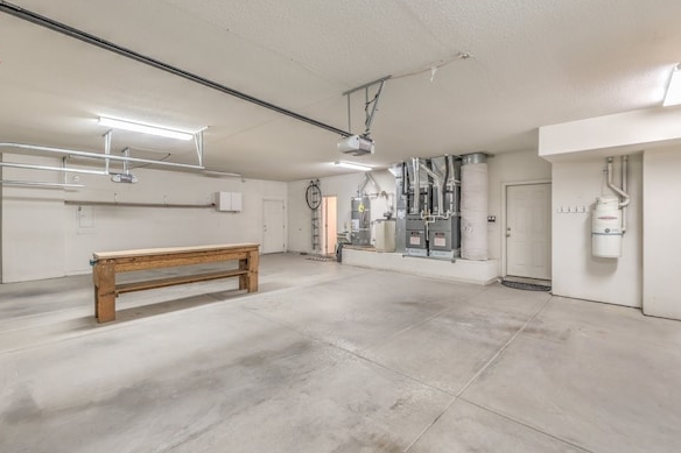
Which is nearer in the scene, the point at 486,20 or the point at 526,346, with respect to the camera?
the point at 486,20

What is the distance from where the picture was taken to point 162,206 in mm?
8060

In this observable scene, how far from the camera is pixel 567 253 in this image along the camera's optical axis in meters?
4.71

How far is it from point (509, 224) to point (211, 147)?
6.06 meters

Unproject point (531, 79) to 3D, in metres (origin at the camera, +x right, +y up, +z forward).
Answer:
(1.83, 1.41, 2.84)

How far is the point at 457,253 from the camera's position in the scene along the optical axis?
6183mm

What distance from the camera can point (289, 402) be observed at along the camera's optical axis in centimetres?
203

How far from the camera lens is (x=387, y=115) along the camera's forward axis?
3.84 meters

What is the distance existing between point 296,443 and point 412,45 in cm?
281

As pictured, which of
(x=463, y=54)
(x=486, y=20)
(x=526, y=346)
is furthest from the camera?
(x=526, y=346)

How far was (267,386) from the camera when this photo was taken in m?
2.23

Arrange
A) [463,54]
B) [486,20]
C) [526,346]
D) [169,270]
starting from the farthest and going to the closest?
[169,270] > [526,346] > [463,54] > [486,20]

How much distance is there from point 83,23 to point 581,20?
11.0ft

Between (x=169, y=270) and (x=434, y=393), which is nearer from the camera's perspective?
(x=434, y=393)

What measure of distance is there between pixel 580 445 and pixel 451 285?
3.90 metres

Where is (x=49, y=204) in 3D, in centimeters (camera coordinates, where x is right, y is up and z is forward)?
(-625, 48, 628)

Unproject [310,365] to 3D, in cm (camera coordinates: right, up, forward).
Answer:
(-26, -120, 255)

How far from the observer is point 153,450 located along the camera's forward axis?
5.28ft

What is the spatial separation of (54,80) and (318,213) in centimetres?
747

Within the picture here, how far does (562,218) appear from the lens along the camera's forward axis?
474cm

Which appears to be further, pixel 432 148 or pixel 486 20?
pixel 432 148

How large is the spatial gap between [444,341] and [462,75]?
2.60 m

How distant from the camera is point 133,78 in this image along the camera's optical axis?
9.23ft
